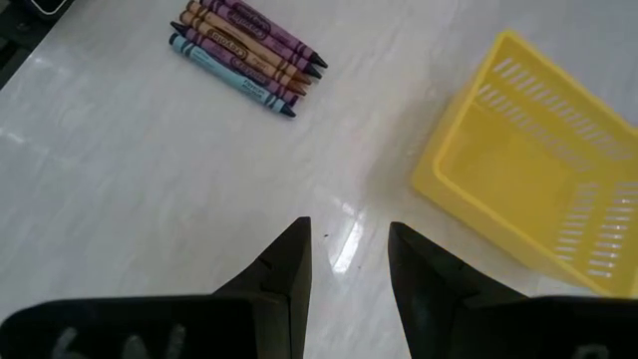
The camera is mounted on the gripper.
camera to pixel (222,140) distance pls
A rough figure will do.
0.21 metres

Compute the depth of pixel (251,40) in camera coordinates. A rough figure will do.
0.21 metres

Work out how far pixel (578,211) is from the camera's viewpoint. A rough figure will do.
0.25 metres

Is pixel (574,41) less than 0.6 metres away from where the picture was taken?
yes

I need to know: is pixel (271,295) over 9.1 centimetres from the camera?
no

